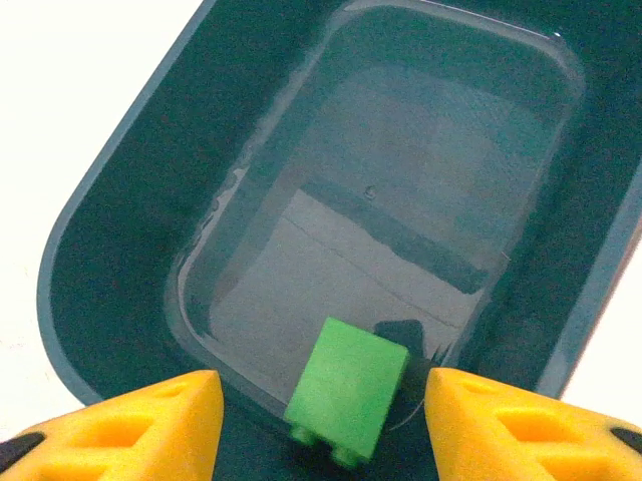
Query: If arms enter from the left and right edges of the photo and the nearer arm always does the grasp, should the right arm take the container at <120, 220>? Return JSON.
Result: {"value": "no"}
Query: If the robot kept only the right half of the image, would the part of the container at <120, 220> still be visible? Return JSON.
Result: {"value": "no"}
